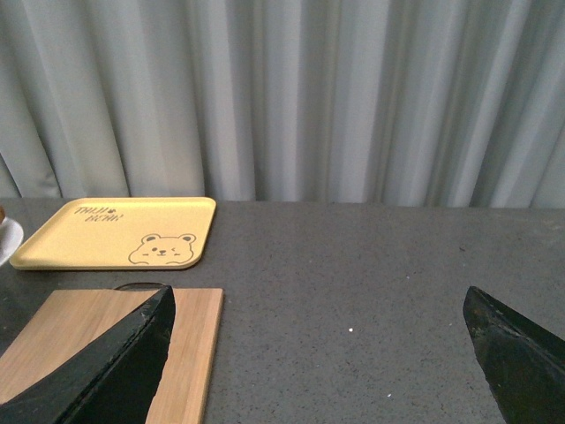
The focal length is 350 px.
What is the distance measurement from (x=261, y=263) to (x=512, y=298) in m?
0.368

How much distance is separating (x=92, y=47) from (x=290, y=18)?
348mm

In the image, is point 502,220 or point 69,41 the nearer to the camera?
point 69,41

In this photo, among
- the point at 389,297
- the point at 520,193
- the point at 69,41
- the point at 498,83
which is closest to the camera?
the point at 389,297

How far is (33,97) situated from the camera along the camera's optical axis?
0.660 meters

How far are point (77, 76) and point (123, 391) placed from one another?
0.686m

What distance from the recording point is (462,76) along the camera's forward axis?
0.640 m

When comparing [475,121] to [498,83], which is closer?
[498,83]

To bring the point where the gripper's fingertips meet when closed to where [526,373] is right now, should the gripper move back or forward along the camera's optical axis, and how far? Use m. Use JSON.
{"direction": "back", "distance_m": 0.023}

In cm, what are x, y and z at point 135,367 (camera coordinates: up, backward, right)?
(-3.4, -7.8, -3.3)

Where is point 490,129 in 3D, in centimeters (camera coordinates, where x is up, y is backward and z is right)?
(16.5, -66.2, 39.4)

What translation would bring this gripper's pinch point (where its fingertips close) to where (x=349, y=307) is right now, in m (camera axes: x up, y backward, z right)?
(-0.102, -0.378, 0.082)

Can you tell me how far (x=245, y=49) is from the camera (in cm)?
63.0

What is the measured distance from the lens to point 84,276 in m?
0.539

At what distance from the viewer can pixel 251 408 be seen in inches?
13.98

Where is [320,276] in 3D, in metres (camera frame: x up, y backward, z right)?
(-0.091, -0.536, 0.056)

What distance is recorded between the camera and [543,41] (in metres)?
0.597

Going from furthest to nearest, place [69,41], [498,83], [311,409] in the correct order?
[498,83]
[69,41]
[311,409]

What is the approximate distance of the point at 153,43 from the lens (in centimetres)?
58.9

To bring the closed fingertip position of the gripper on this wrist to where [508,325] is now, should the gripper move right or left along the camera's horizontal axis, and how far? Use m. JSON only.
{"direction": "right", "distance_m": 0.045}

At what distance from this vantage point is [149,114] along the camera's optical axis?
65.2 centimetres

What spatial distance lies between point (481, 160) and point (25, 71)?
2.903 ft

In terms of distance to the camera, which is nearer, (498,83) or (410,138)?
(498,83)

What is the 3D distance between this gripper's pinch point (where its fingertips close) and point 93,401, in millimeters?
57

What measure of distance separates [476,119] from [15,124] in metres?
0.878

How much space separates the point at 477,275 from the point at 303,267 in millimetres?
268

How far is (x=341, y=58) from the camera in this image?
642 mm
